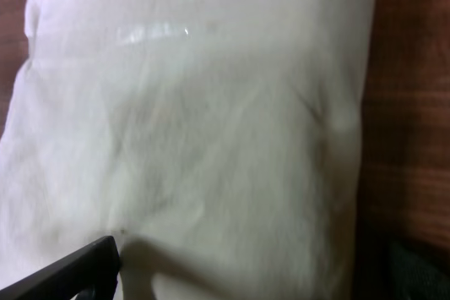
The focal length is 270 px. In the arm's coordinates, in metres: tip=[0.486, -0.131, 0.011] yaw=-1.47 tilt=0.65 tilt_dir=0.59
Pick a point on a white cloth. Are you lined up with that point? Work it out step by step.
White cloth: pixel (179, 147)
Spot straight below the gripper: (256, 252)
Gap right in the picture ≈ -0.024 m
Gap up in the picture ≈ 0.036 m
Picture right, in the arm's axes = (cos(yaw), sin(yaw)) = (cos(-1.47), sin(-1.47)) = (0.101, -0.995)
Picture up, in the arm's axes = (-sin(yaw), cos(yaw)) = (0.995, 0.101)
Move = gap right × picture right + gap up × picture up = -0.024 × (0.101, -0.995) + 0.036 × (0.995, 0.101) = (0.033, 0.028) m
Target = tip + move = (0.486, -0.131) + (0.033, 0.028) = (0.519, -0.103) m
Length of the move = √(0.033² + 0.028²) = 0.043 m
Lined up (within 0.02 m)? 0.043 ≥ 0.02, so no
